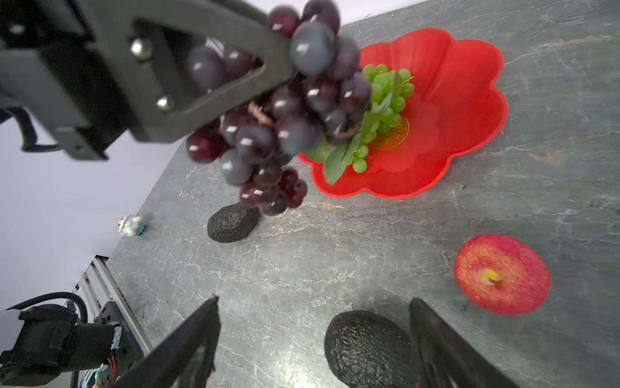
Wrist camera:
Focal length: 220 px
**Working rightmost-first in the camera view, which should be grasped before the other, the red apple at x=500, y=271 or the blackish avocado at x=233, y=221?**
The red apple.

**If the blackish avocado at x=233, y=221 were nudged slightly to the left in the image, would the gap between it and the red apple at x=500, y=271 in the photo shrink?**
No.

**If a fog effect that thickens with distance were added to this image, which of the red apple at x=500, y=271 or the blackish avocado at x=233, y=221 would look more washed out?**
The blackish avocado.

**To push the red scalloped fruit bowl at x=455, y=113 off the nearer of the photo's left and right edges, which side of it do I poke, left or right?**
Left.

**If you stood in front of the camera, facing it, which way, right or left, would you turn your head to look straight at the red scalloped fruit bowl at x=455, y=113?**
Left.

